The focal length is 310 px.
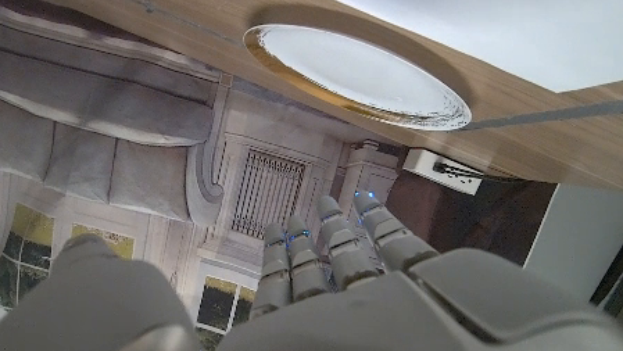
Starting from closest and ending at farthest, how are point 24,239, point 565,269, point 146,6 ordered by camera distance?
point 146,6 < point 24,239 < point 565,269

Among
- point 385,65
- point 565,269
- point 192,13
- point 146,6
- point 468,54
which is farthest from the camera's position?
point 565,269

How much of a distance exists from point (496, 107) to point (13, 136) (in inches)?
38.69

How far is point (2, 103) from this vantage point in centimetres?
66.7

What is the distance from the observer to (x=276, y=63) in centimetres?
44.5

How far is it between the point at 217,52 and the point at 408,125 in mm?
340

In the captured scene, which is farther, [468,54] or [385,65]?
[385,65]

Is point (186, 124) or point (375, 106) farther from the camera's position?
point (186, 124)

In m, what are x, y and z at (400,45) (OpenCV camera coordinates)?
(0.068, -0.094, 0.276)

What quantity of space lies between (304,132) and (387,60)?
1.382ft

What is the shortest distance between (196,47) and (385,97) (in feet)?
1.182

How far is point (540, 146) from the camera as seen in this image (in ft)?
1.346

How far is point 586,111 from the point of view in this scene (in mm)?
283

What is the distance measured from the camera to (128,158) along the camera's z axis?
67.7cm

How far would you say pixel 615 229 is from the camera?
160.1cm

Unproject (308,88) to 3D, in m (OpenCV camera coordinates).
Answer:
(-0.008, -0.123, 0.506)

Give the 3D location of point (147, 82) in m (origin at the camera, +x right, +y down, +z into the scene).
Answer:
(-0.377, -0.196, 0.685)

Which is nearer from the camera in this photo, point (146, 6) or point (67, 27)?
point (146, 6)

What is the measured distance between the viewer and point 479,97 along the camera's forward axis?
0.336 metres

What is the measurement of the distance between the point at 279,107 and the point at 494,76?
1.656ft

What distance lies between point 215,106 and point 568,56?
621mm

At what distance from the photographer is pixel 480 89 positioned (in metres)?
0.315

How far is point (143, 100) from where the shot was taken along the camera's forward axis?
68.2 cm
